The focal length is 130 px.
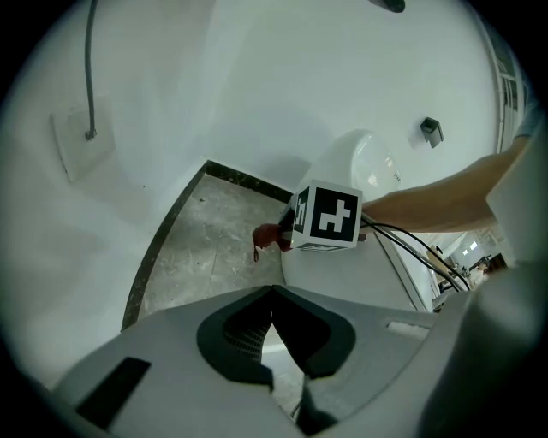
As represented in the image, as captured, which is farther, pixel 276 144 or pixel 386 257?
pixel 276 144

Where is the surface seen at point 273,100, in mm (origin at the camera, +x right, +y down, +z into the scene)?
(-5, -549, 465)

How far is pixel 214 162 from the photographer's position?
659mm

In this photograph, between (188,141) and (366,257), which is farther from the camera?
(188,141)

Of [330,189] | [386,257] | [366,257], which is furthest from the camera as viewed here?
[366,257]

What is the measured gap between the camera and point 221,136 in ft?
1.864

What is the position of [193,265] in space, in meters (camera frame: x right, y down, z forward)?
(-0.275, 0.156, 0.384)

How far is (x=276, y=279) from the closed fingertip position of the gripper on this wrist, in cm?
44.2

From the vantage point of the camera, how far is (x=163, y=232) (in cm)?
34.8

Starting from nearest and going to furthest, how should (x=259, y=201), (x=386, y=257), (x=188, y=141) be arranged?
(x=386, y=257), (x=188, y=141), (x=259, y=201)

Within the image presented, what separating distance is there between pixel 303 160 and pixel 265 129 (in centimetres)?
26.9

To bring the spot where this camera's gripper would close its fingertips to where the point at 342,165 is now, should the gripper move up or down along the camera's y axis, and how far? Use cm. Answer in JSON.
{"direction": "up", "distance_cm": 21.1}

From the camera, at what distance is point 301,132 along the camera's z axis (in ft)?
1.886

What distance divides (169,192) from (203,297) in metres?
0.375

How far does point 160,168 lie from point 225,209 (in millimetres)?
359

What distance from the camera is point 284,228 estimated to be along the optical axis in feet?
0.950

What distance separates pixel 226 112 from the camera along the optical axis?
0.488 metres

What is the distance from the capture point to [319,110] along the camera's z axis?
1.628 feet

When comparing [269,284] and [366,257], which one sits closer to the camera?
[366,257]

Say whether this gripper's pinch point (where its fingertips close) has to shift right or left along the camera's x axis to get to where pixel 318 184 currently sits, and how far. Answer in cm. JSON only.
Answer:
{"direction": "right", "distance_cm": 3.7}

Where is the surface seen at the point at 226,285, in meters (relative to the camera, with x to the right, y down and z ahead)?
(-0.165, 0.225, 0.400)

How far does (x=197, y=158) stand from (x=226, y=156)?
16.1 centimetres

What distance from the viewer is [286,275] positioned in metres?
0.499

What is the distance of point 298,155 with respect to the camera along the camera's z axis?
26.14 inches

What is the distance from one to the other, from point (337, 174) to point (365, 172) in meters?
0.168

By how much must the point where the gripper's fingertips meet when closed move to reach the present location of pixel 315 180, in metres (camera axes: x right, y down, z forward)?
(0.034, -0.093, 0.015)

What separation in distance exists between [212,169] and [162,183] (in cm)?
42.1
